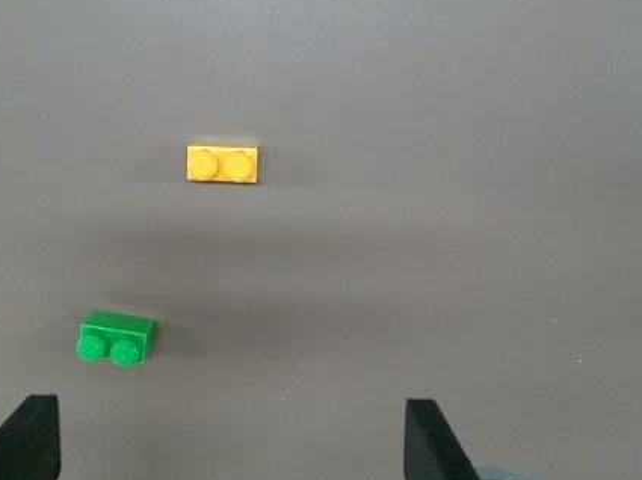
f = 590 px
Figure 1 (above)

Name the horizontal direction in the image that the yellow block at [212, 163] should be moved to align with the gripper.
right
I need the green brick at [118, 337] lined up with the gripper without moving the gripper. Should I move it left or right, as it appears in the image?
right
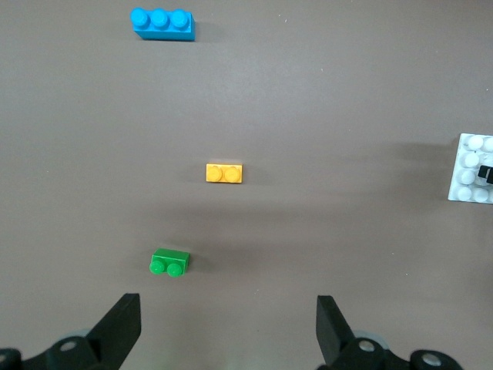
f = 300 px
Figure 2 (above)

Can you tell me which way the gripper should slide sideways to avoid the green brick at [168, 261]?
right
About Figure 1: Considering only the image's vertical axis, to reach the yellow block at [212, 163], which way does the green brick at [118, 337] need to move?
up
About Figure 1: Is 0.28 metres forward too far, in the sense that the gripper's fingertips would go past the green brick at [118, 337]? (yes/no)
no
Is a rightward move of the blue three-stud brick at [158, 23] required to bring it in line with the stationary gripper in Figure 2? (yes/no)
yes
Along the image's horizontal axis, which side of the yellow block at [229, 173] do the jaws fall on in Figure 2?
right
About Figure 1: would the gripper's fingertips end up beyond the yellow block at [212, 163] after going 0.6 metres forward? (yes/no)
yes
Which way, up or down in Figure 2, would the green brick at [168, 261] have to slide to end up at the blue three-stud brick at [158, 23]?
up
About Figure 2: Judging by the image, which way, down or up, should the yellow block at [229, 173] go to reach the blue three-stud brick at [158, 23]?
up
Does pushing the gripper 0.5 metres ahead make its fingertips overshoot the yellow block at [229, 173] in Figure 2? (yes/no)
yes
